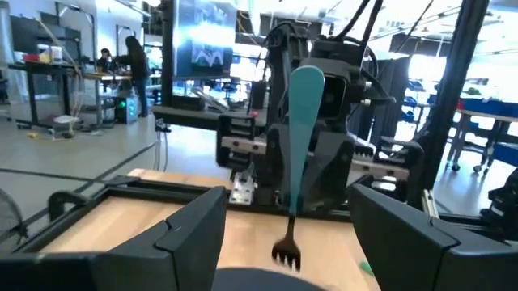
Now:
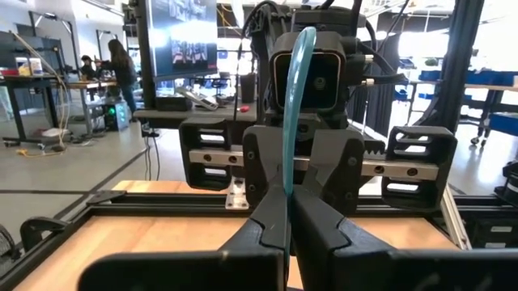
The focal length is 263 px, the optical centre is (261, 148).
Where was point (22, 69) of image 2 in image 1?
[42, 55]
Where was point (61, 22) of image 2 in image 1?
[84, 14]
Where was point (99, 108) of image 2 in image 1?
[111, 100]
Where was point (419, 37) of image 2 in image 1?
[430, 61]
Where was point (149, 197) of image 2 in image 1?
[160, 185]
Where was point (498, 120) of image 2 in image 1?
[502, 150]
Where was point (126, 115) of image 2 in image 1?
[136, 109]
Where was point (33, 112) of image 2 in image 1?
[46, 98]
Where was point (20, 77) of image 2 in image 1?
[40, 63]
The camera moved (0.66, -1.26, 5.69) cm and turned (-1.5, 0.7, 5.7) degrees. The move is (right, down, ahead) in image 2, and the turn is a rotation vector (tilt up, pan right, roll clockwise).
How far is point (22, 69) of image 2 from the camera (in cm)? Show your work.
Same point in image 1: (42, 55)
Lens distortion: small
With the camera's turn undone = (42, 55) rotated by (1.5, -0.7, -5.7) degrees = (26, 69)
Shift in x = 26 - 22 = 4 px, too small to triangulate
Depth ~ 336.7 cm
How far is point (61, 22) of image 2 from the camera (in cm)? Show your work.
Same point in image 1: (84, 14)
Lens distortion: small
With the camera's turn undone = (84, 14) rotated by (1.5, -0.7, -5.7) degrees = (64, 23)
Shift in x = 64 - 61 = 3 px, too small to triangulate
Depth ~ 440.9 cm
